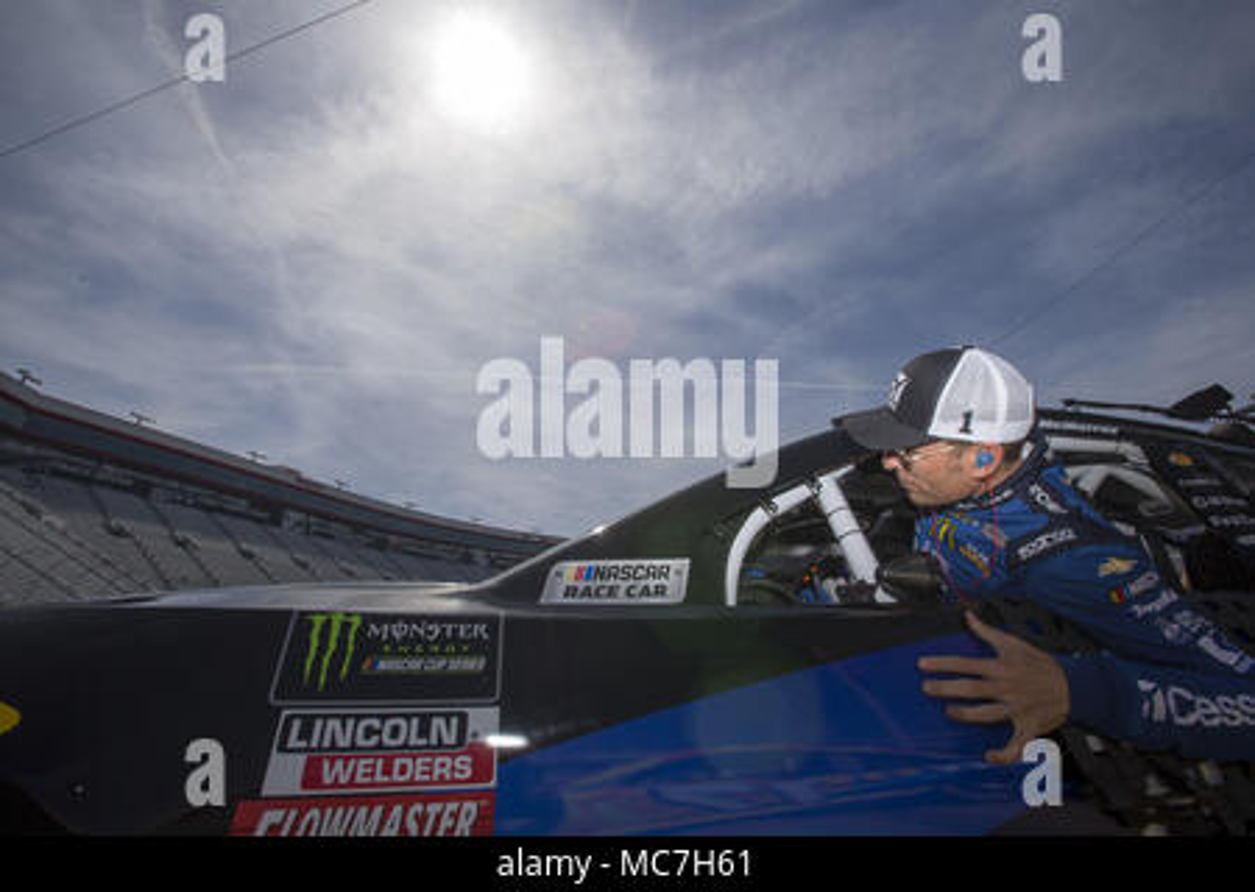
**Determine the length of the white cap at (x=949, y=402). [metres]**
I'd put the white cap at (x=949, y=402) at 0.264 m.

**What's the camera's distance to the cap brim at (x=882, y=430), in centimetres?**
Its depth is about 102.6 cm.

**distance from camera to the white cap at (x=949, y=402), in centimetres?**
Its depth is about 101.1 cm.

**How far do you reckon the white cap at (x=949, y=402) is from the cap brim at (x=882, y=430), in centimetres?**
About 9.6 cm, straight-line.

